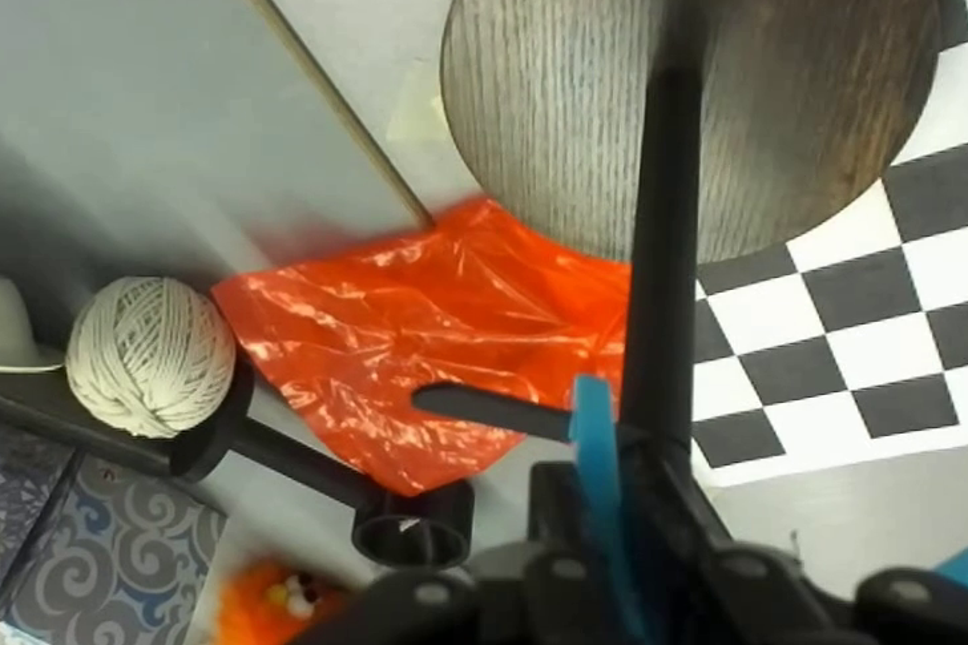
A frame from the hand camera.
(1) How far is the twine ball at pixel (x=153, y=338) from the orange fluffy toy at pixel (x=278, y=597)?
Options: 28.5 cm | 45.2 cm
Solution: 28.5 cm
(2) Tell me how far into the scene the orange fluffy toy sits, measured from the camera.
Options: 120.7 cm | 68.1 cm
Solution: 68.1 cm
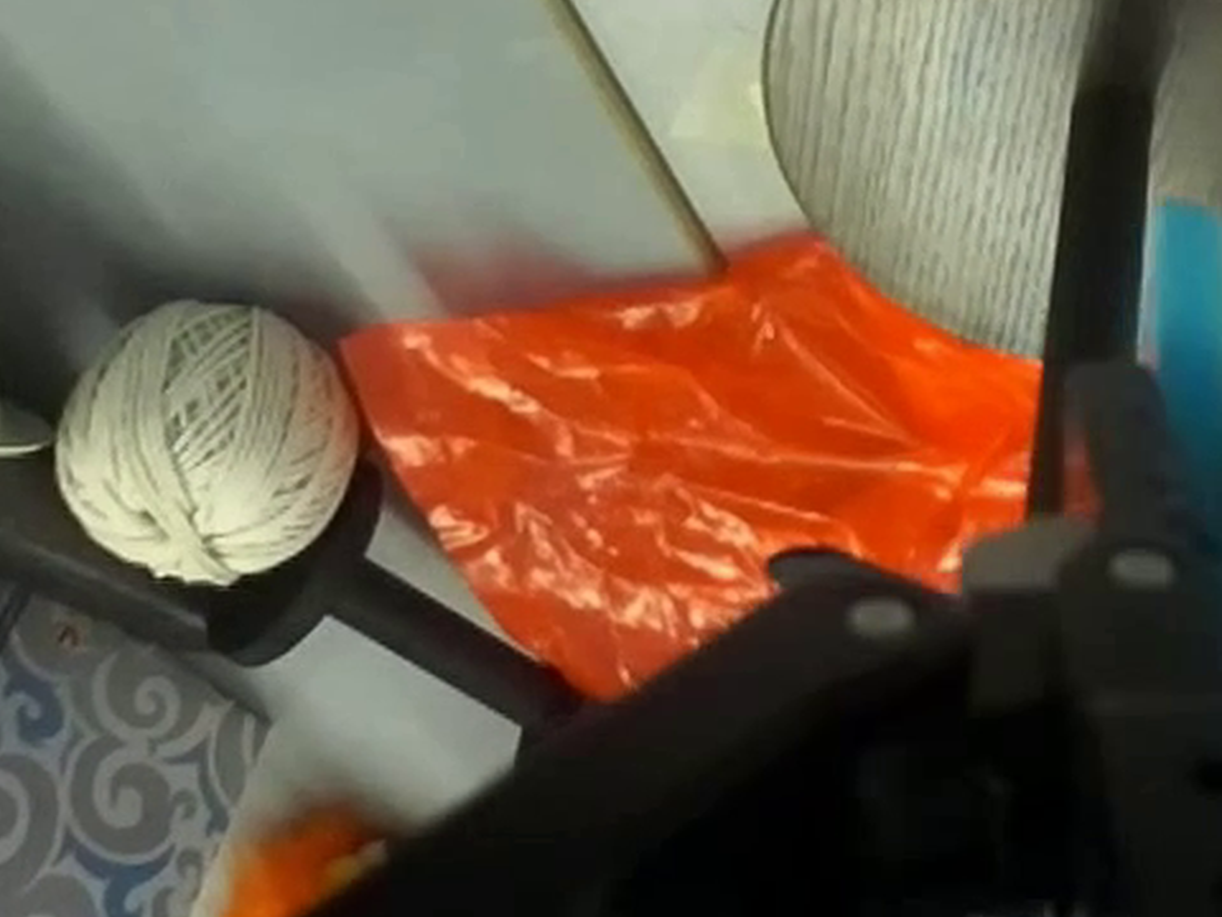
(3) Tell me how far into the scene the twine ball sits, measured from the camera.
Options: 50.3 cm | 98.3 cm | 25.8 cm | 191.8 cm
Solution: 50.3 cm
